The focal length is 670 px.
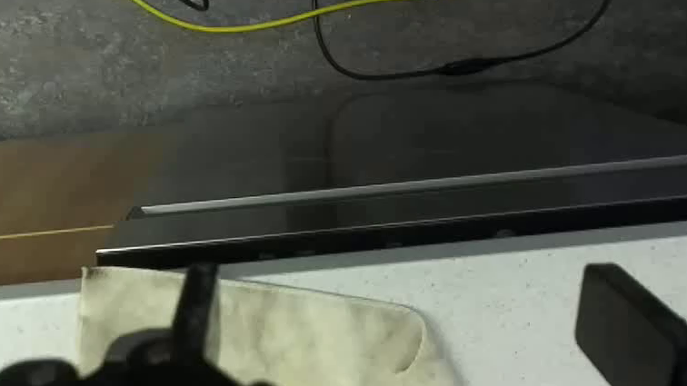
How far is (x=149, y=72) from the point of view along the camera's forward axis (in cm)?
124.2

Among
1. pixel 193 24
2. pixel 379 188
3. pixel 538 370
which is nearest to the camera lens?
pixel 538 370

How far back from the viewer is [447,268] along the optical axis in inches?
18.33

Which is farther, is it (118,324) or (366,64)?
(366,64)

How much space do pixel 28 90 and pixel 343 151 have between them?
0.775 m

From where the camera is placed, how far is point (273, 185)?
0.634m

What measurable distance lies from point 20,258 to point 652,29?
1203mm

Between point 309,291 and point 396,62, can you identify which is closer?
point 309,291

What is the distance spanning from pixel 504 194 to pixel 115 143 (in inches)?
29.82

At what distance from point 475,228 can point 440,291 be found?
0.061 m

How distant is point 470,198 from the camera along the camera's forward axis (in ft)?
1.807

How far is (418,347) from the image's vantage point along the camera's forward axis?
0.468m

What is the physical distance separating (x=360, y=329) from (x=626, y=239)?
19.1 centimetres

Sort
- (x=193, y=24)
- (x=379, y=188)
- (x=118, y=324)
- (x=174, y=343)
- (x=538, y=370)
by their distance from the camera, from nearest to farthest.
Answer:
(x=174, y=343) < (x=118, y=324) < (x=538, y=370) < (x=379, y=188) < (x=193, y=24)

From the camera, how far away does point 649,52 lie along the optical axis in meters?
1.337

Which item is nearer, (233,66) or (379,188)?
(379,188)

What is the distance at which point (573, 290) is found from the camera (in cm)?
48.1

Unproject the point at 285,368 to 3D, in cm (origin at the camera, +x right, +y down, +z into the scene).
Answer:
(-4.2, 12.5, 47.3)

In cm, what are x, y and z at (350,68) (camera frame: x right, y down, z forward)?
(1.1, -23.7, 128.3)

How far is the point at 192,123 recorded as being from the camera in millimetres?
1093

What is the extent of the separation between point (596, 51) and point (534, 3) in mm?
153

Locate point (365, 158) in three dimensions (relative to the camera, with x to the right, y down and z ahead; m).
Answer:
(0.022, -0.037, 0.716)

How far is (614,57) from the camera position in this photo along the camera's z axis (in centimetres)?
133.1
